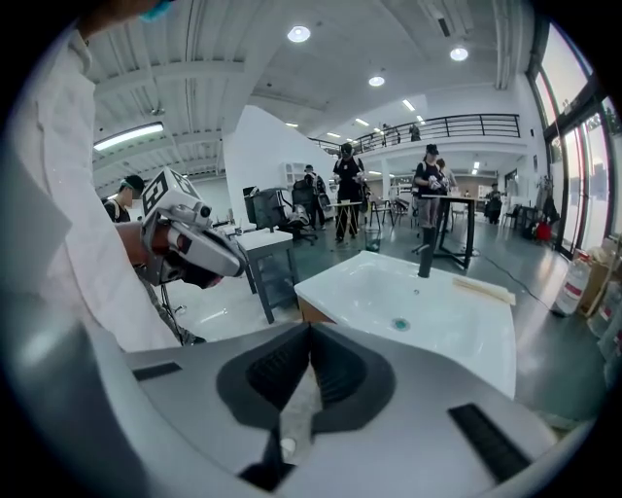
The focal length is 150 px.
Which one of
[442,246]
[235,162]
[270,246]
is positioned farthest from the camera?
[235,162]

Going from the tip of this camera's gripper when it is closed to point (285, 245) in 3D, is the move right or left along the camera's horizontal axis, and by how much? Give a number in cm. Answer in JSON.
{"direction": "left", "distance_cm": 22.5}

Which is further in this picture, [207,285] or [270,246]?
[270,246]

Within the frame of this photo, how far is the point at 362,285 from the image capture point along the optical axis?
0.486 meters

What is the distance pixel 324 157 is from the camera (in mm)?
4629

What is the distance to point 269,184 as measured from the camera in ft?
11.735

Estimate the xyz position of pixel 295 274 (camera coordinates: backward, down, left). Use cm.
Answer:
(-135.9, 24.2, 15.7)

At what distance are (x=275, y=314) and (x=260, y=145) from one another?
3.826 meters

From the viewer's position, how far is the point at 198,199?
194 mm

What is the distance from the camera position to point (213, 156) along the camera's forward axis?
3487mm

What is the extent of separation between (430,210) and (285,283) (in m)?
2.410

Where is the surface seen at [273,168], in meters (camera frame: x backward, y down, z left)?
(-3.557, -2.130, 1.038)

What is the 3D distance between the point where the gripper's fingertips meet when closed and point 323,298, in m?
0.341

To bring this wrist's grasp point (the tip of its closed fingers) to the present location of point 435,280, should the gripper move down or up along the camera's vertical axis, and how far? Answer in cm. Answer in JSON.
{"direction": "down", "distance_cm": 5.6}

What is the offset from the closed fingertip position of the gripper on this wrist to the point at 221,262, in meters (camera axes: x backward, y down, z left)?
(-0.053, -0.037, 0.102)

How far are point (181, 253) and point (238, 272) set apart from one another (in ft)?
0.260

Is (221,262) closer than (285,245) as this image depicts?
Yes

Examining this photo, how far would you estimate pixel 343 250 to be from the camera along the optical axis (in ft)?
7.223

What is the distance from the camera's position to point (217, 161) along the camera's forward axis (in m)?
3.527

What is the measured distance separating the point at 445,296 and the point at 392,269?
0.709ft

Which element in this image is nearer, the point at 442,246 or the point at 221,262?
the point at 221,262

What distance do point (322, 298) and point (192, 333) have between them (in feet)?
5.508

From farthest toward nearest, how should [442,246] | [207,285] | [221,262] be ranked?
[442,246] → [207,285] → [221,262]

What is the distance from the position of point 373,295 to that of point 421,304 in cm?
15.5

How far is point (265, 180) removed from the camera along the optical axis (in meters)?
3.473

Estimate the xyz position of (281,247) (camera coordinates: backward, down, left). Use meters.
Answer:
(-1.217, -0.012, 0.263)

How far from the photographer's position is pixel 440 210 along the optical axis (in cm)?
131.7
